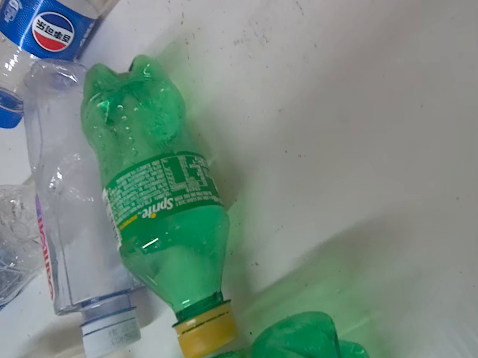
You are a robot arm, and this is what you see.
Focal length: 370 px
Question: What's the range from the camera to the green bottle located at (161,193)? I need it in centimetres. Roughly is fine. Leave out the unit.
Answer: 18

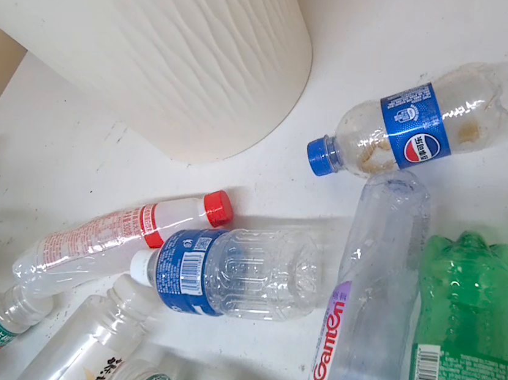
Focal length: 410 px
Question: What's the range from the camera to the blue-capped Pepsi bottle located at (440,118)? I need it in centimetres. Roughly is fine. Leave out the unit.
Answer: 30

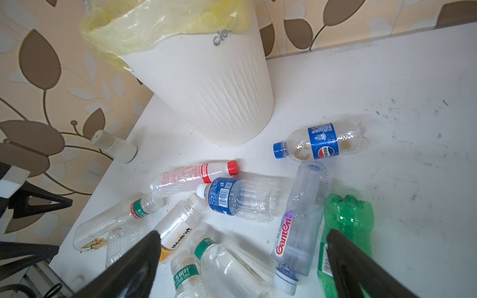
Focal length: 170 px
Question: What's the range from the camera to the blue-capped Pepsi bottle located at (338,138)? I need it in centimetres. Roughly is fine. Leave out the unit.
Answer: 28

